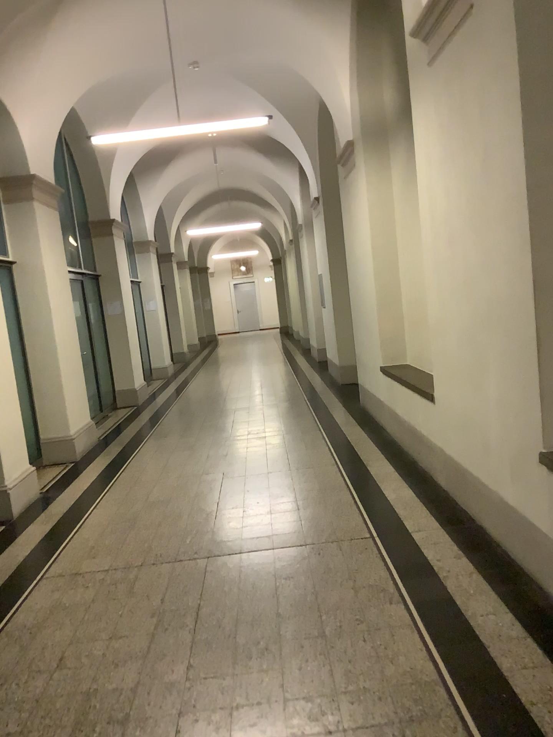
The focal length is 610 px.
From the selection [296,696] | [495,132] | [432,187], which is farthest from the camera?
[432,187]

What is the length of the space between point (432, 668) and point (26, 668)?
175 centimetres

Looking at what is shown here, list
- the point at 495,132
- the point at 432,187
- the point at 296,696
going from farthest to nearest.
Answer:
the point at 432,187
the point at 495,132
the point at 296,696

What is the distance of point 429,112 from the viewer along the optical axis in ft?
12.5

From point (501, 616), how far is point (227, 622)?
4.11ft

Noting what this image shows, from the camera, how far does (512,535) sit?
10.6 feet

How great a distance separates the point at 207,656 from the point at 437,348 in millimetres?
2464

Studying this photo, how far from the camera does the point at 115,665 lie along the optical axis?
2.67 metres

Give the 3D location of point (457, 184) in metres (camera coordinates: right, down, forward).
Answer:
(1.02, -0.98, 3.41)

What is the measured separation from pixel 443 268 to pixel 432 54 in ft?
4.11

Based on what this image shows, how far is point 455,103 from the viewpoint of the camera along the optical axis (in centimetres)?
332

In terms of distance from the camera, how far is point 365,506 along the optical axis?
426 cm

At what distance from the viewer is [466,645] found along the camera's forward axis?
253cm

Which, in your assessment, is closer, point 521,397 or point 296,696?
point 296,696

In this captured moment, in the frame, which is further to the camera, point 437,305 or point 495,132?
point 437,305

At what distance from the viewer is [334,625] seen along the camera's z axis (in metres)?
2.81

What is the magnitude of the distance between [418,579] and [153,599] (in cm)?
139

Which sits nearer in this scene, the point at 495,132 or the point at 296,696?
the point at 296,696

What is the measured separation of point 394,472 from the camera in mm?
4840

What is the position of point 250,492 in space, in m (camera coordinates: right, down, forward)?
(-0.19, 1.04, 4.82)

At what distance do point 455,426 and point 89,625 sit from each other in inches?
96.6

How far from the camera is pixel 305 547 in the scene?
371 cm

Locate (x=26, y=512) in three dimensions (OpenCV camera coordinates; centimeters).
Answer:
(-191, 116, 469)
